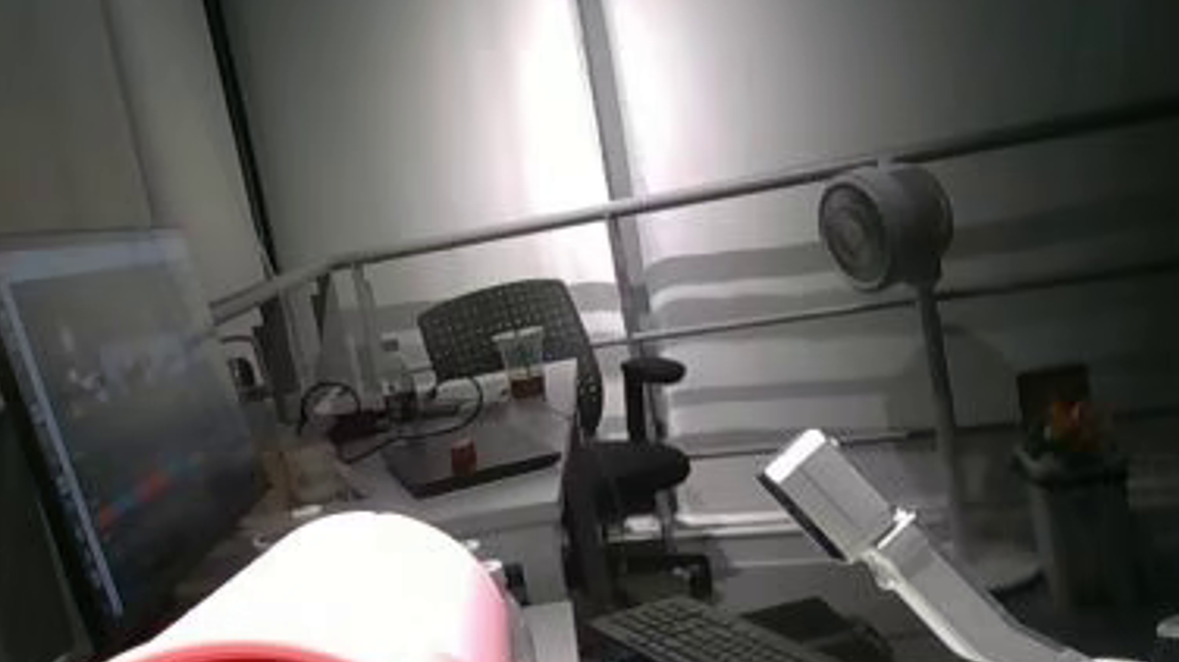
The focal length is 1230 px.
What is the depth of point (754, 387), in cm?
322.5
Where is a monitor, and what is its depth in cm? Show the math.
Location: (92, 321)
Edge pixels: (63, 233), (184, 576)
Apparent size = √((184 - 63)² + (576 - 233)²) = 364 px
Physical size ≈ 36.1 cm
Depth = focal length · physical size / apparent size = 1230 · 36.1 / 364 = 122.0 cm
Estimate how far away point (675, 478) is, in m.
2.983
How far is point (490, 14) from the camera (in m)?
3.142
